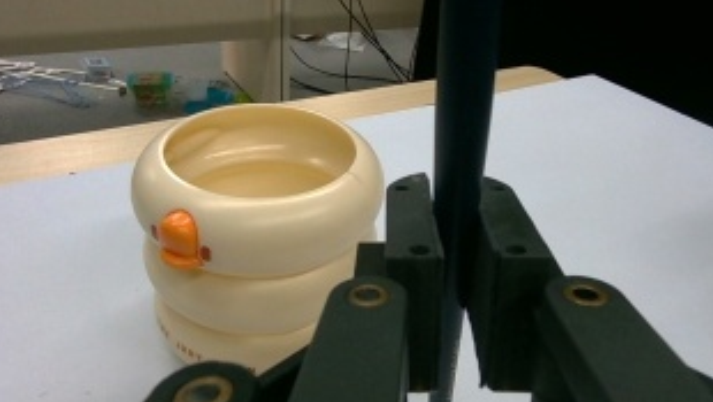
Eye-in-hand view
viewer distance to the cream holder located at (256, 226)	17.5 cm
true distance the dark brush located at (468, 136) to the cream holder located at (256, 226)	11.2 cm
the dark brush located at (468, 136) camera depth	7.7 cm
depth at point (26, 285)	27.1 cm
point (311, 127) range from camera	24.2 cm
